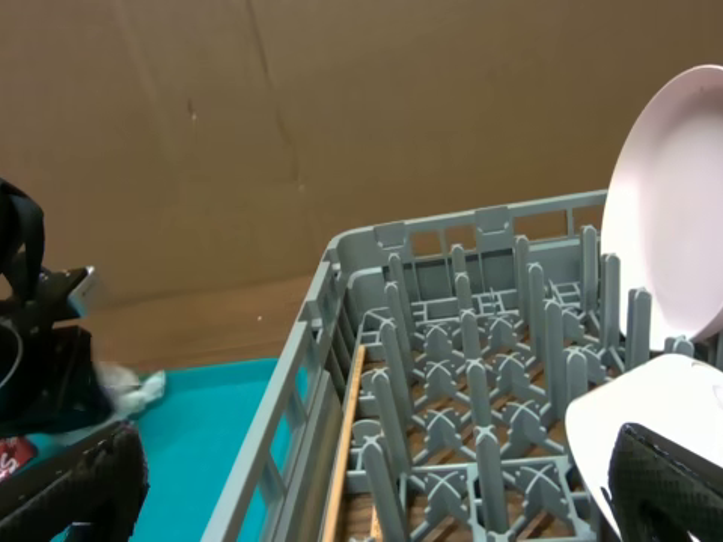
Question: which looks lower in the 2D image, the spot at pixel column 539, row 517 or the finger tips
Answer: the spot at pixel column 539, row 517

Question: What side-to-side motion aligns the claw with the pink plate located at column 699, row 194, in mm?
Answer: right: 211 mm

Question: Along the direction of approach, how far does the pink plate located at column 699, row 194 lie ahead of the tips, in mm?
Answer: ~239 mm

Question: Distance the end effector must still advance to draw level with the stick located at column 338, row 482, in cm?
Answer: ~14.5 cm

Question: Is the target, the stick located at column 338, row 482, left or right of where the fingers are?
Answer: left

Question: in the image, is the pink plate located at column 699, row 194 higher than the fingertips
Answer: yes

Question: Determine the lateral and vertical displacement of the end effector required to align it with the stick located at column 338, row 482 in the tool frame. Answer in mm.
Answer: left: 24 mm; down: 171 mm

